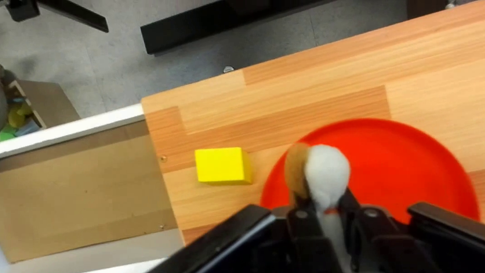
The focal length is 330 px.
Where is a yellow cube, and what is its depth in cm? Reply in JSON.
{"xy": [223, 164], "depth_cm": 28.0}
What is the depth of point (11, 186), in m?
0.465
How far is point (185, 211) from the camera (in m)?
0.334
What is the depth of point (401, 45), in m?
0.282
